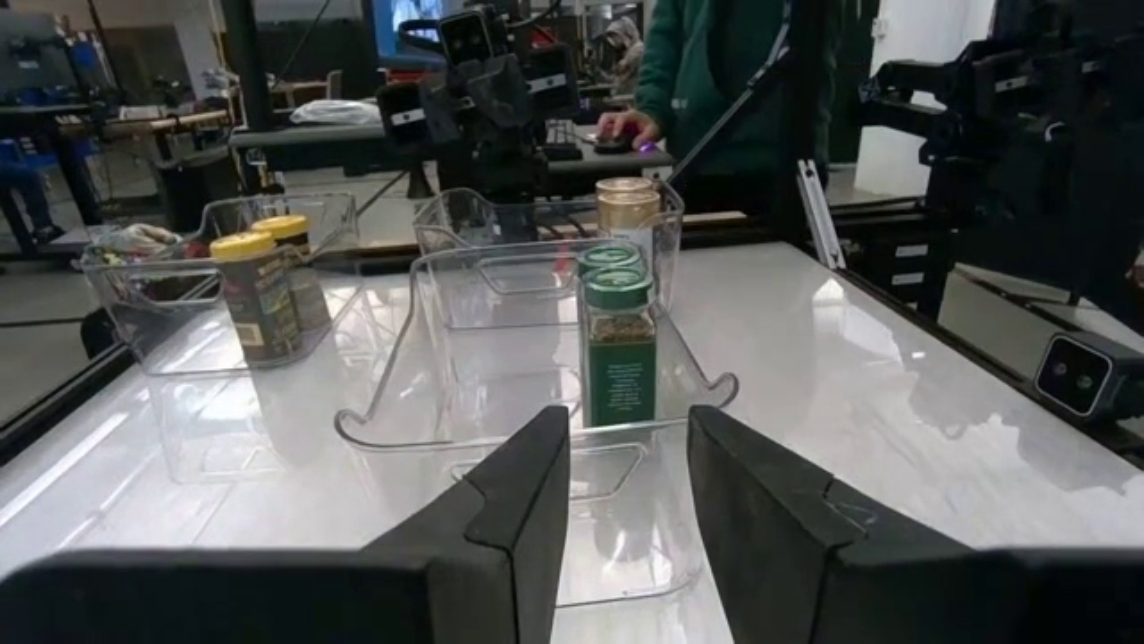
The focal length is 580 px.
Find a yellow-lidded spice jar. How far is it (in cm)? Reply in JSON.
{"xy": [252, 267], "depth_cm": 48.8}
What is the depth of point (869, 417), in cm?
39.4
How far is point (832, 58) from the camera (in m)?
0.701
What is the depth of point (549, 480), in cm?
7.7
